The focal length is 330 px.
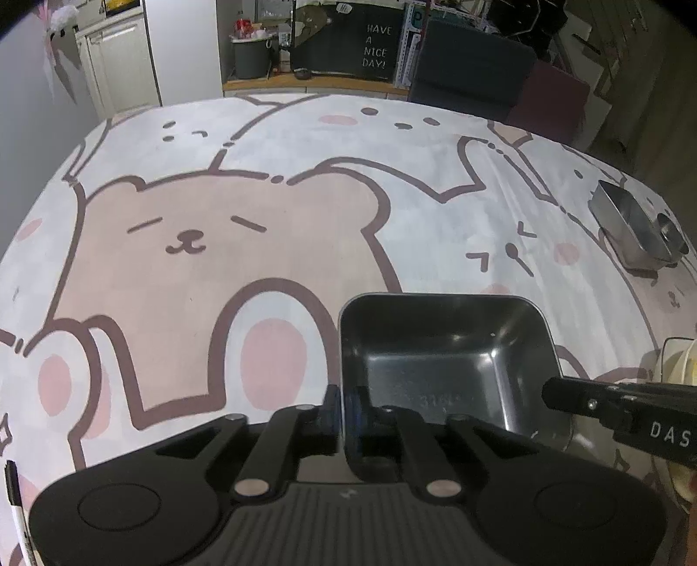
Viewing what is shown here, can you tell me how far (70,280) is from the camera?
0.21 metres

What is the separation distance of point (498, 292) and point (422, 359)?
0.330ft

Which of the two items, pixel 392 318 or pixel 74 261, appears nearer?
pixel 392 318

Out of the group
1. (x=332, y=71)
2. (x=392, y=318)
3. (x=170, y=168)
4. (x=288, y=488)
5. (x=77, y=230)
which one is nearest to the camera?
(x=288, y=488)

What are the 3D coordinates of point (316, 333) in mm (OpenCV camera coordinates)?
(-21, 10, 217)

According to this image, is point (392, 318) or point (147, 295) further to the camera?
point (147, 295)

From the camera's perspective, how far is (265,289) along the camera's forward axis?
0.23m

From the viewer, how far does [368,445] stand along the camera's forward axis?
97mm

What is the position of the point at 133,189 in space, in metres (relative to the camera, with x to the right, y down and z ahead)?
(-0.229, -0.138, 0.272)

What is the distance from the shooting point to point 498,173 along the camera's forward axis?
1.120 feet

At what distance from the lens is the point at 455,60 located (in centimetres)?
75.9

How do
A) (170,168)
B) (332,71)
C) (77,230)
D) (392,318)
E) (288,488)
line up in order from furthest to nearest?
1. (332,71)
2. (170,168)
3. (77,230)
4. (392,318)
5. (288,488)

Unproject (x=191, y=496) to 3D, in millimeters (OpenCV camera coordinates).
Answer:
(-32, 36, 54)

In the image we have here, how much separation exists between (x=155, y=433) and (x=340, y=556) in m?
0.18

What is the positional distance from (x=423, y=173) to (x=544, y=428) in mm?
273

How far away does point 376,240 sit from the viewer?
262 mm

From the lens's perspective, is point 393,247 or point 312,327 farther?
point 393,247

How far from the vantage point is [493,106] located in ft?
2.93

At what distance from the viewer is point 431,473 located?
0.213 ft

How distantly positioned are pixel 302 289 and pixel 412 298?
0.09m

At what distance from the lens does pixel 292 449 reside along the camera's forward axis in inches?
3.21

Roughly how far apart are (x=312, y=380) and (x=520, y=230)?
257 mm

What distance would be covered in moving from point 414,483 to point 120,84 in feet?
8.12
